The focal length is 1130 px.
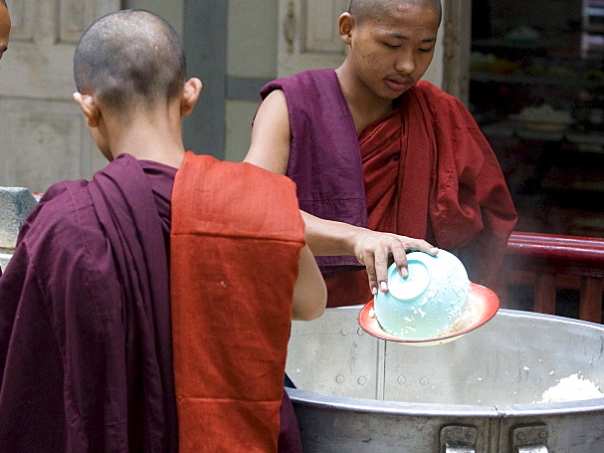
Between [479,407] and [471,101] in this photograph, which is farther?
[471,101]

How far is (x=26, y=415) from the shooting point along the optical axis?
147cm

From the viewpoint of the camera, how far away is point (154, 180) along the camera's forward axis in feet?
4.79

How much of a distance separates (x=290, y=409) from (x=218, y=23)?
3554 millimetres

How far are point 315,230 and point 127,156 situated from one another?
22.6 inches

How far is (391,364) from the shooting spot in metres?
2.22

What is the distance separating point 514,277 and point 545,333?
0.56 m

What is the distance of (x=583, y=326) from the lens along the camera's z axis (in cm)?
207

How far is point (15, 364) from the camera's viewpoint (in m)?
1.44

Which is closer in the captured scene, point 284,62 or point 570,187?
point 284,62

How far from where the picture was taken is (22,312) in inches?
56.1

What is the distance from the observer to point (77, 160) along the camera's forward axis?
503 centimetres

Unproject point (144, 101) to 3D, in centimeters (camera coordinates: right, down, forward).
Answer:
(-21, -17, 152)

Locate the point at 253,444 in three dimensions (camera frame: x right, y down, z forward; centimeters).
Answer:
(-6, 29, 149)

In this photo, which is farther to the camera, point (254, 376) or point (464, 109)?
point (464, 109)

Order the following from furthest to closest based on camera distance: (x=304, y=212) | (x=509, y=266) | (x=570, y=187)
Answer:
(x=570, y=187)
(x=509, y=266)
(x=304, y=212)

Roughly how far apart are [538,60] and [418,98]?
5.97m

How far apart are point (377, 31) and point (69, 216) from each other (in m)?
0.98

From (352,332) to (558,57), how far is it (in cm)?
737

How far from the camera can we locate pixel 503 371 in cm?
218

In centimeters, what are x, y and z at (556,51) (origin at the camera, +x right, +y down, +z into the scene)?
(219, -151, 985)

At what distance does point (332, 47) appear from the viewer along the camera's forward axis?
4.74m

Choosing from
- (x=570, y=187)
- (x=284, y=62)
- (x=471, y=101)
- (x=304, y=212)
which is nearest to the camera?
(x=304, y=212)
